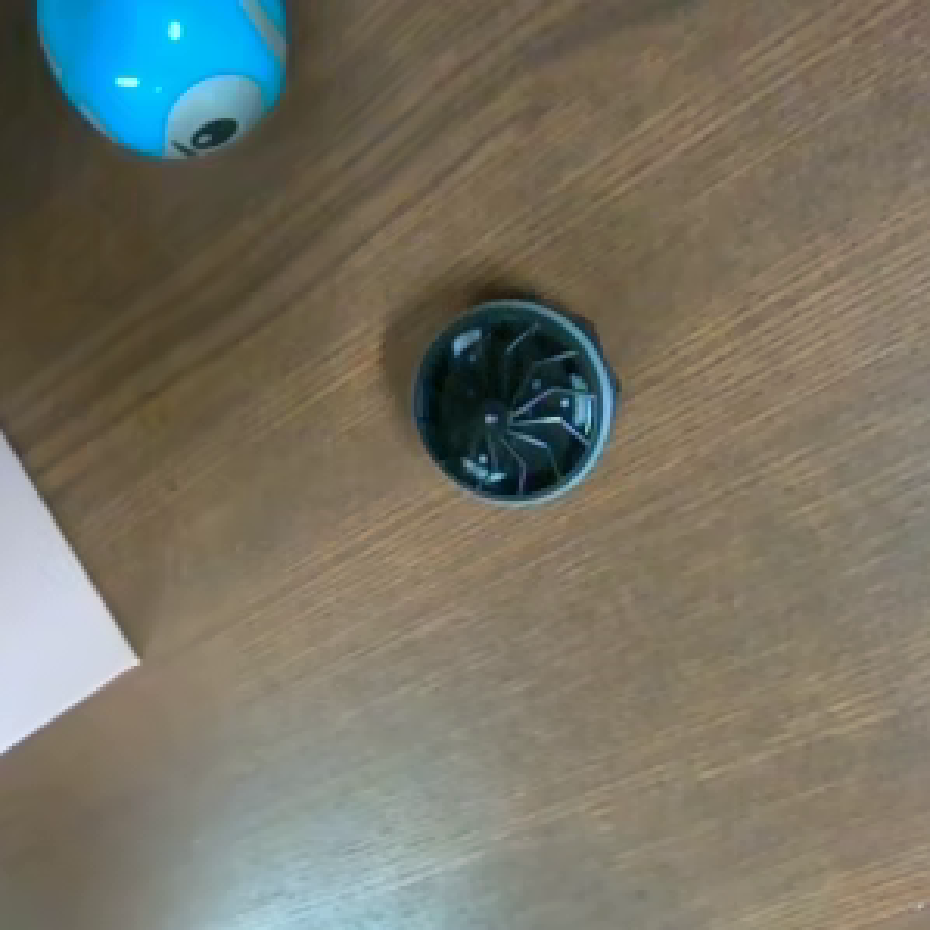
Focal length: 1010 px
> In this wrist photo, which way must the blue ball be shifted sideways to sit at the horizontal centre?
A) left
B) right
B
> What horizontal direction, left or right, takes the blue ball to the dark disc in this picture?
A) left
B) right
B
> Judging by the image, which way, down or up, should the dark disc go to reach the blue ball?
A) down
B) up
B
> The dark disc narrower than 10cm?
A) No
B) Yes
B
